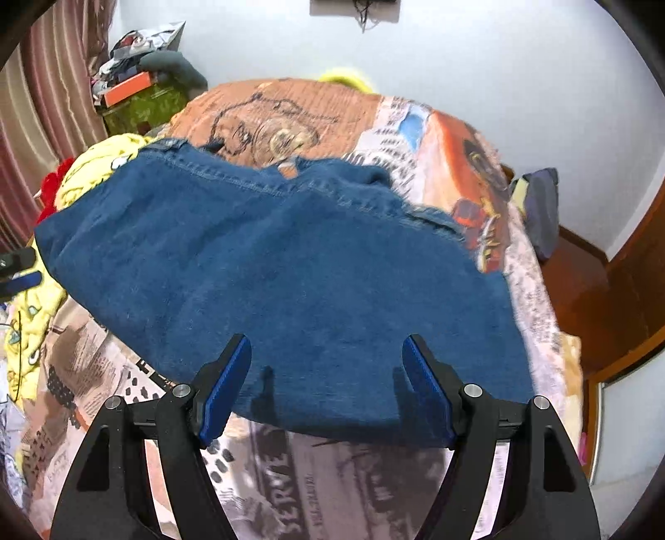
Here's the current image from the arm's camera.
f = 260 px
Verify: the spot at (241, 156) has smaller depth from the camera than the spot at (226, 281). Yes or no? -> no
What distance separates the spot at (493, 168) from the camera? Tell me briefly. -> 0.448 m or so.
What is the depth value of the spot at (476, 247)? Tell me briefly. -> 0.318 m.
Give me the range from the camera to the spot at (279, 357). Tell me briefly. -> Maybe 0.153 m.
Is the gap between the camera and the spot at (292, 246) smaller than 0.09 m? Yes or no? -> no
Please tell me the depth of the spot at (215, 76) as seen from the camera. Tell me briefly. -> The spot at (215, 76) sits about 1.097 m away.
